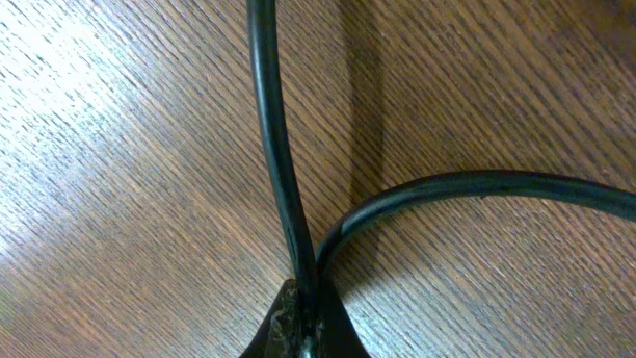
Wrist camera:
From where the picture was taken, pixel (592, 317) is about 8.8 centimeters away.
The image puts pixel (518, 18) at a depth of 7.5 centimeters.
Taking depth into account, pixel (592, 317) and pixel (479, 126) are 6.0 centimeters apart.
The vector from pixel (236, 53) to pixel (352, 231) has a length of 5.5 centimeters.
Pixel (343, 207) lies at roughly 9.1 centimeters from the camera.
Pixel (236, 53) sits 8.5 centimeters from the camera.
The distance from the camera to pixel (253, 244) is 9.8 centimeters.
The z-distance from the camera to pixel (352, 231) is 9.0 centimeters.
